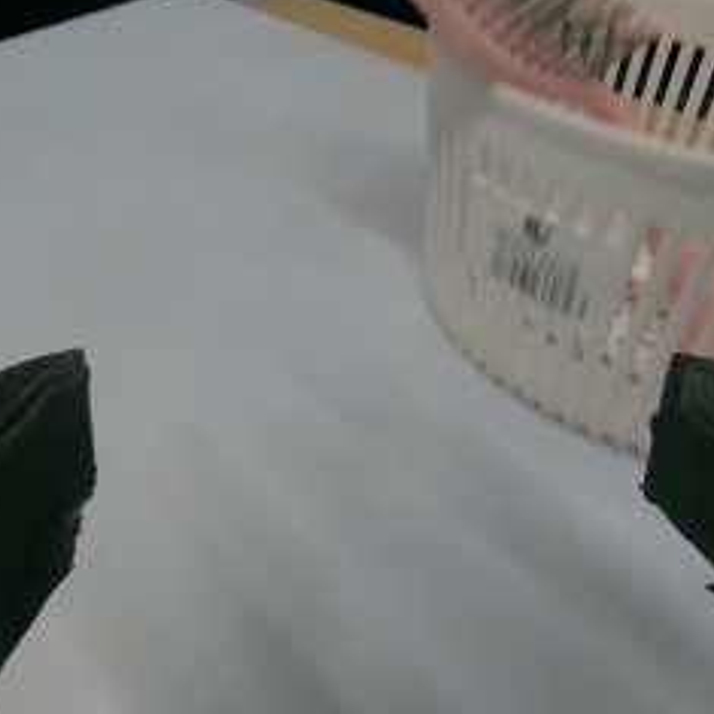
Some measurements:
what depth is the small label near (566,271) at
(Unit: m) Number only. 0.171
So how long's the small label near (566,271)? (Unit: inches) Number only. 1.9
